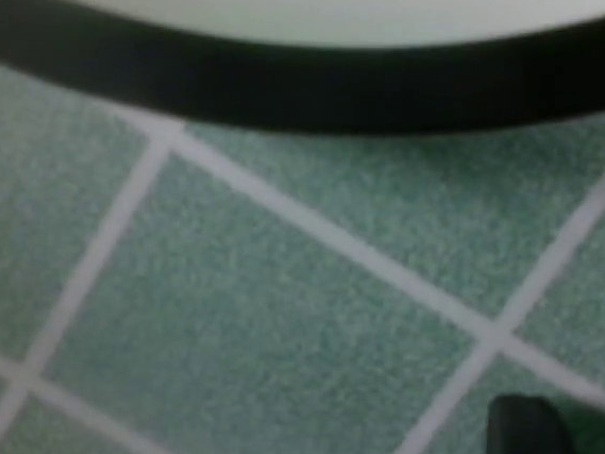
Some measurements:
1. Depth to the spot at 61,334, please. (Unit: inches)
4.8 inches
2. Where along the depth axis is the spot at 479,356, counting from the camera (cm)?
11.6 centimeters
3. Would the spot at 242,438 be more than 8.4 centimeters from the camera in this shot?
yes
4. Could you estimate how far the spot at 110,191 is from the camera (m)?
0.116 meters
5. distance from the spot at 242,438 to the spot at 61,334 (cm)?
2.6 centimeters
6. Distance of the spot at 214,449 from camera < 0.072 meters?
no
